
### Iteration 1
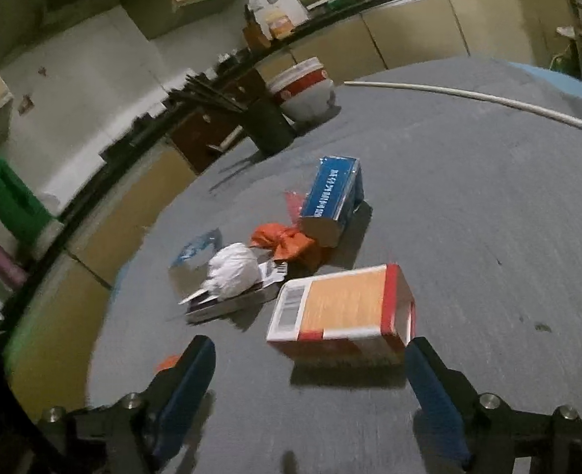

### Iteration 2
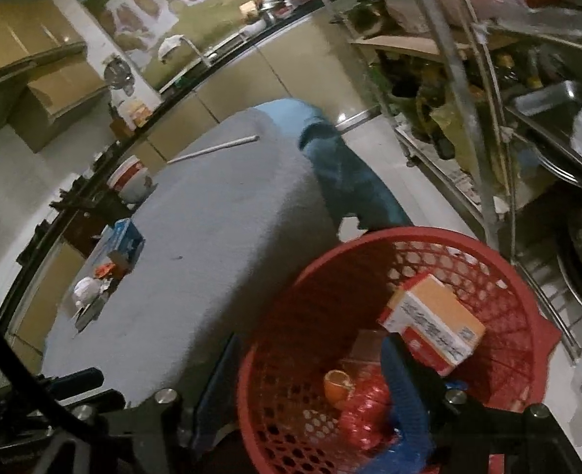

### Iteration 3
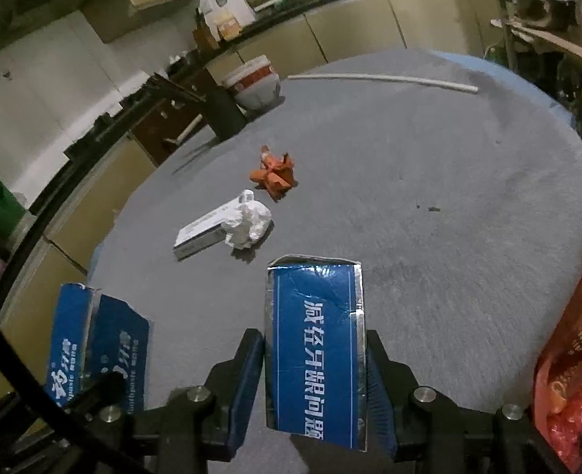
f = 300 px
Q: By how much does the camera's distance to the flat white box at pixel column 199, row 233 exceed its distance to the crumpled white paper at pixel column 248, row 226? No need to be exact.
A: Approximately 5 centimeters.
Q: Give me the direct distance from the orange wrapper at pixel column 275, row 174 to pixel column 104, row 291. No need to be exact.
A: Approximately 35 centimeters.
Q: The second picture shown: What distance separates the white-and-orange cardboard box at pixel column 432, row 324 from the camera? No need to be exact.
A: Approximately 22 centimeters.
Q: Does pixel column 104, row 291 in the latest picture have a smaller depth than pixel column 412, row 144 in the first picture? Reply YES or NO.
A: NO.
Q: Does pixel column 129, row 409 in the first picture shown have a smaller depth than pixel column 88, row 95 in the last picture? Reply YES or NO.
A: YES.
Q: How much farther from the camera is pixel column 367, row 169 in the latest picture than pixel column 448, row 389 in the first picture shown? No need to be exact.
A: 25 centimeters.
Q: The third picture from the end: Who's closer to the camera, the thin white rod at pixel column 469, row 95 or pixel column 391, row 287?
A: Pixel column 391, row 287.
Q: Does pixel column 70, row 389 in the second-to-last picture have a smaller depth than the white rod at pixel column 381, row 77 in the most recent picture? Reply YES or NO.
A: YES.
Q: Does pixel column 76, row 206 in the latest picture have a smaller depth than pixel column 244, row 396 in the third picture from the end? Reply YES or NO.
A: NO.
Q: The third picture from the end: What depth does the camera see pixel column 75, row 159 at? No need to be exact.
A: Approximately 102 centimeters.
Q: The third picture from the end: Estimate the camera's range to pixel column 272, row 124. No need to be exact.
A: Approximately 51 centimeters.
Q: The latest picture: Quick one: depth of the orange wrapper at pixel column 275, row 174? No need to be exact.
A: Approximately 36 centimeters.
